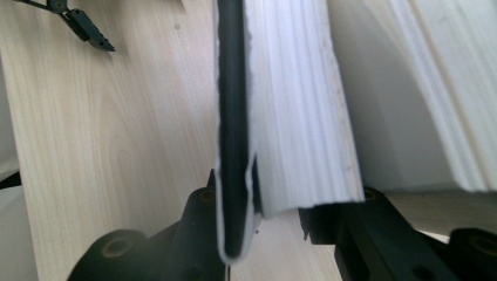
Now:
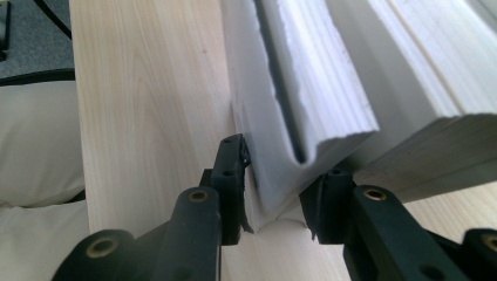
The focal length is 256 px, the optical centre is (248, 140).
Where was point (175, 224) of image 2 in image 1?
on the gripper
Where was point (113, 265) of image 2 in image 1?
on the gripper
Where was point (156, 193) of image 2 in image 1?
[119, 200]
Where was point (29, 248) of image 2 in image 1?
out of view
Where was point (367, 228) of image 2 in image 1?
on the gripper
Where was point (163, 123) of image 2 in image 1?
[126, 115]
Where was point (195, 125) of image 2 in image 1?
[165, 120]
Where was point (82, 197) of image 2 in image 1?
[13, 183]
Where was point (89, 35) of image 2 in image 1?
out of view
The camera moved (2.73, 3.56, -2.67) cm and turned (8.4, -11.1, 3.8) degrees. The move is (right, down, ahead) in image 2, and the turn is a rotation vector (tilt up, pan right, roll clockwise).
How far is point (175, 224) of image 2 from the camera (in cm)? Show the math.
Match in image 1: it moves with the camera, so can't triangulate
Depth by eye ~ 6.1 cm
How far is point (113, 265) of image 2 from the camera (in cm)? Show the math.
Match in image 1: it moves with the camera, so can't triangulate
Depth by eye ~ 5.3 cm
